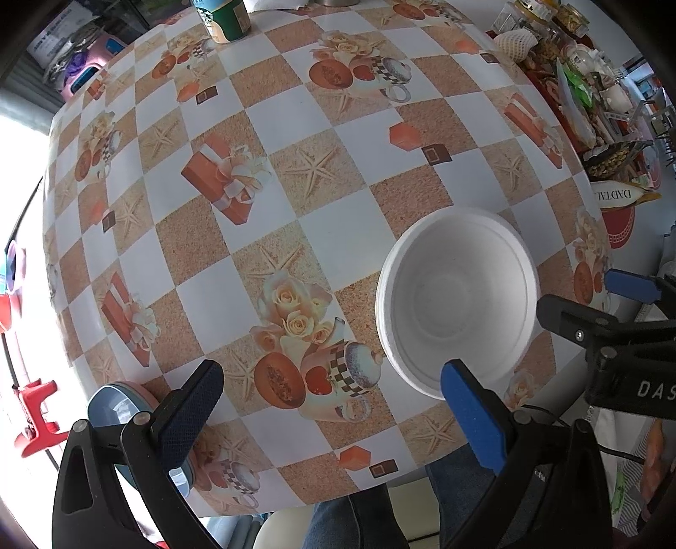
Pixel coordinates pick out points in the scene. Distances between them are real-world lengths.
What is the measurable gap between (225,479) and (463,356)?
0.27 m

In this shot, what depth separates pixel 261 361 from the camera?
209 mm

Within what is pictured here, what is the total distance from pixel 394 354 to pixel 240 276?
136 millimetres

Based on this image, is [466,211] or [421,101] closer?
[466,211]

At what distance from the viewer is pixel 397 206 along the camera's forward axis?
205 mm

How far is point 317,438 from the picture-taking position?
0.21m

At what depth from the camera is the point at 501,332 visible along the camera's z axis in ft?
0.58

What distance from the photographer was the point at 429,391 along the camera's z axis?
15.6cm

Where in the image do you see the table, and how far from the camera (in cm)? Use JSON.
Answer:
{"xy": [321, 236], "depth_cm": 20.6}

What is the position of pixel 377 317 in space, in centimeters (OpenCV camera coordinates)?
(2.8, 1.8, 16.1)

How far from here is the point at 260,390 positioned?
0.686 ft

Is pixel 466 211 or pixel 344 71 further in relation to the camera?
pixel 344 71

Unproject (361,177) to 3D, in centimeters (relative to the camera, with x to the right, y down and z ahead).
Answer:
(2.4, -9.3, 20.4)

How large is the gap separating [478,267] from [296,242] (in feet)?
0.49

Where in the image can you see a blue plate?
(112, 408)

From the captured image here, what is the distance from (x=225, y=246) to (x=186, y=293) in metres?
0.06

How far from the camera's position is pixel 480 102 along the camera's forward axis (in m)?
0.20

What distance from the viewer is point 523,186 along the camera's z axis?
20.0cm
